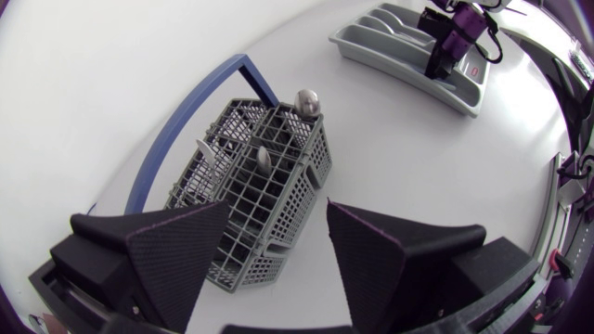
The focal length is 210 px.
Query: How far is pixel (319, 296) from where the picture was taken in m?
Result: 0.236 m
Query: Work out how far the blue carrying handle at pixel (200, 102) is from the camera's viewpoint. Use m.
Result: 0.167 m
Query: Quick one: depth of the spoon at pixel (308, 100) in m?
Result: 0.224 m
